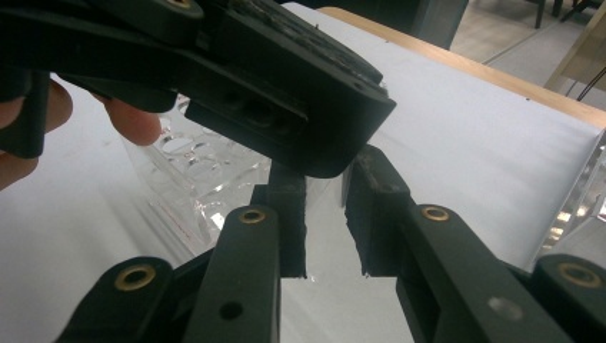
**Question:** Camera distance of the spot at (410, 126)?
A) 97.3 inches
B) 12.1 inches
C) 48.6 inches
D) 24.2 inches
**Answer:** B)

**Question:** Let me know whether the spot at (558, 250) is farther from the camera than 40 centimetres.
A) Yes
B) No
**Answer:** B)

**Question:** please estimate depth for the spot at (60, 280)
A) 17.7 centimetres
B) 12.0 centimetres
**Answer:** A)

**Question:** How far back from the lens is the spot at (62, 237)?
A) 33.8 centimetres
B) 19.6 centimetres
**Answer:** B)

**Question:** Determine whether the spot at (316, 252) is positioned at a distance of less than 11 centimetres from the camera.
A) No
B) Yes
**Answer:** A)

